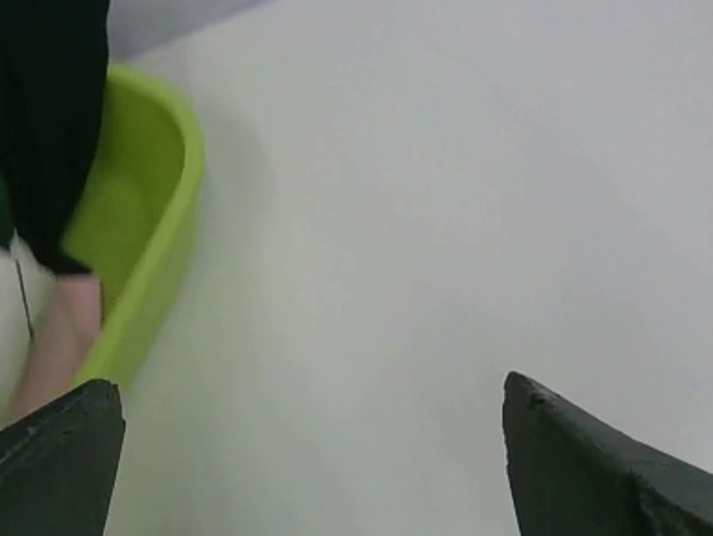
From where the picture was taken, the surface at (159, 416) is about 35.2 centimeters away.
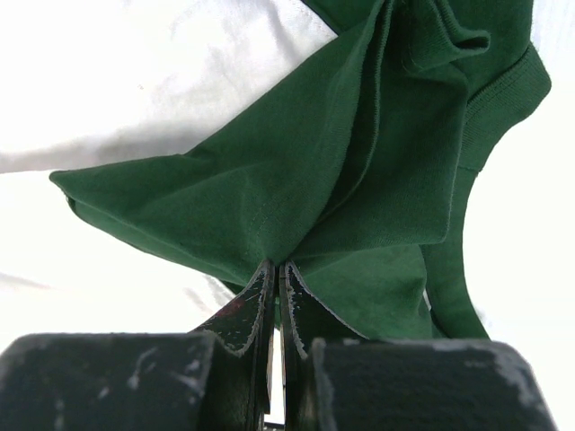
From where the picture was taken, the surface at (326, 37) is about 16.6 centimeters away.
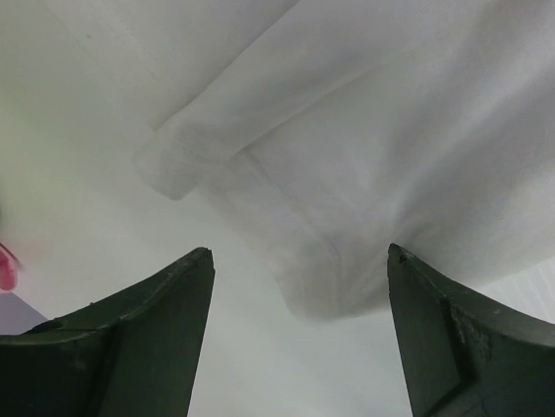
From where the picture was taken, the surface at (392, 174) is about 14.1 centimeters away.
